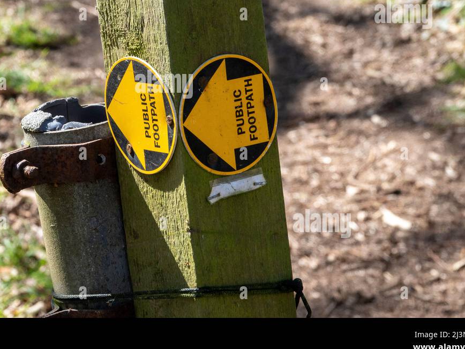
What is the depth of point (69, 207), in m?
0.834
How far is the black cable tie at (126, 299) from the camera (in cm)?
81.1
